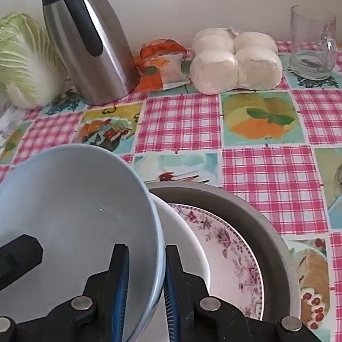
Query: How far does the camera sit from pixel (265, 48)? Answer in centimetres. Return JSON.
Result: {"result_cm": 36.5}
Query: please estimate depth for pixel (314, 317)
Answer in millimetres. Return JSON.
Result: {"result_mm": 204}
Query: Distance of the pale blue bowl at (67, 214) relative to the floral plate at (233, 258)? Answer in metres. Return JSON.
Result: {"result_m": 0.145}
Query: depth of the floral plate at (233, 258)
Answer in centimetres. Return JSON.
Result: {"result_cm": 21.8}
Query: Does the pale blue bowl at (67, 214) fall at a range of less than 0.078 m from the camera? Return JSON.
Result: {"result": false}
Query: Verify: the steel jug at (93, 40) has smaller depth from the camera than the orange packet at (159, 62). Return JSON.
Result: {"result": true}
